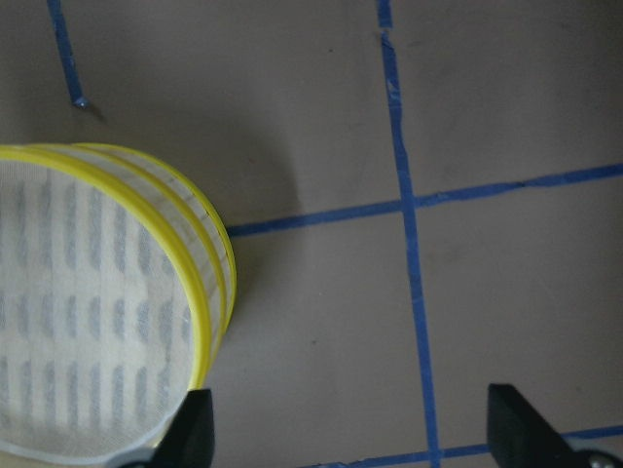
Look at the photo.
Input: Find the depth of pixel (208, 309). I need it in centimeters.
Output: Its depth is about 27.3 centimeters.
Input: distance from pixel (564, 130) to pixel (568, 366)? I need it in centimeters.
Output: Around 20.4 centimeters, point to point.
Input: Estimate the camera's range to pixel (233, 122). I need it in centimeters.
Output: It's roughly 35.5 centimeters from the lens.
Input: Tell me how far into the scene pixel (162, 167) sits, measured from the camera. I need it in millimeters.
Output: Roughly 350 millimeters from the viewpoint.
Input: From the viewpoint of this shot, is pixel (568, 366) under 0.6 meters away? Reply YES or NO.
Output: YES
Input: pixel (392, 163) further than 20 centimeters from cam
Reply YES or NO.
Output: YES
